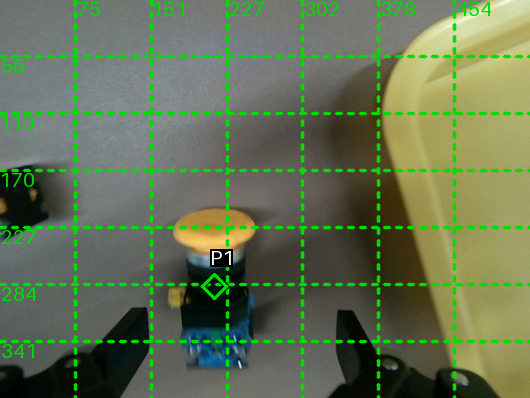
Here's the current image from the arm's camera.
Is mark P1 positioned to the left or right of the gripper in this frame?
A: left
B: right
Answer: A
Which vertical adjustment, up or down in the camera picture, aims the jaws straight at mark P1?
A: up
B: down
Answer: A
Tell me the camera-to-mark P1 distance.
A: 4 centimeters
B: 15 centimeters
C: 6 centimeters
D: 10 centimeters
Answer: B
